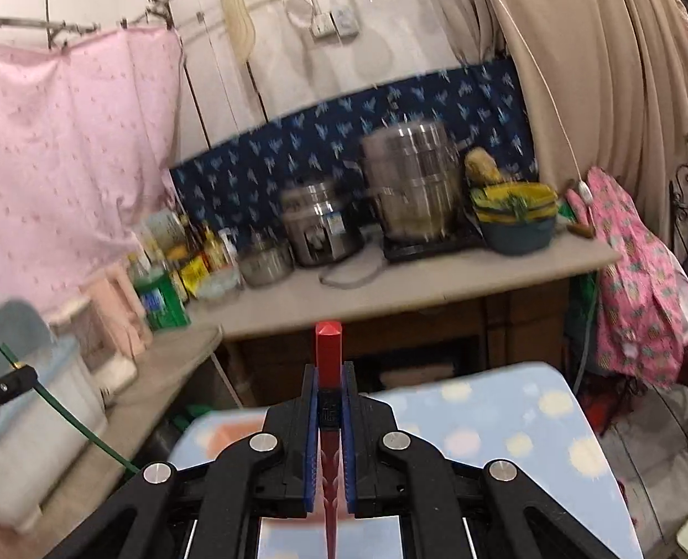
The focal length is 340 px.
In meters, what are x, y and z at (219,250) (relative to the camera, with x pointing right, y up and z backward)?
(-0.472, 0.114, -1.240)

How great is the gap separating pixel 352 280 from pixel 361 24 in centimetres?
102.5

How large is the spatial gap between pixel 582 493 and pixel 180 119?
68.39 inches

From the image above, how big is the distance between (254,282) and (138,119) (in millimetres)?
798

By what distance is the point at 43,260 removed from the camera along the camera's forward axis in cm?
67.0

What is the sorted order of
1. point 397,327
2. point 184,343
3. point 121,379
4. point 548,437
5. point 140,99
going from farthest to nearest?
1. point 140,99
2. point 397,327
3. point 184,343
4. point 121,379
5. point 548,437

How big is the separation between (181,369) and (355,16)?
1.37 metres

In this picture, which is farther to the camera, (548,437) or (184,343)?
(184,343)

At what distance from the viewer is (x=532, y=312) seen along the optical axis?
85.3cm

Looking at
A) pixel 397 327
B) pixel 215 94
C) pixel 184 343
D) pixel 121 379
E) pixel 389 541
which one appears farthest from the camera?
pixel 215 94

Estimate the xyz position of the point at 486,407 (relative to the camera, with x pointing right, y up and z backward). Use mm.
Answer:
(213, -187, -451)

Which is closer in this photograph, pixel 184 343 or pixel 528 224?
pixel 528 224

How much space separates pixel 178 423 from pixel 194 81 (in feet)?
4.44

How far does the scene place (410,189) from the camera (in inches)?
34.36

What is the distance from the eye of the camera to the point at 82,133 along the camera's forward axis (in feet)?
2.77

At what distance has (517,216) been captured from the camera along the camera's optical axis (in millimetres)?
725

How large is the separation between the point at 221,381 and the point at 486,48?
1.43 meters

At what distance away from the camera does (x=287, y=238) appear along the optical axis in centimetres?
112.9

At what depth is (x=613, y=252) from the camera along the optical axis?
676 millimetres

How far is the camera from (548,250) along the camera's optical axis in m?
0.79

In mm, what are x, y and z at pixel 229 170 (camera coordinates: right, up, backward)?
(-459, 445, -1282)

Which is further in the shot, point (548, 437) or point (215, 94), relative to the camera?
point (215, 94)

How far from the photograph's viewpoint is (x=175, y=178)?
4.318ft
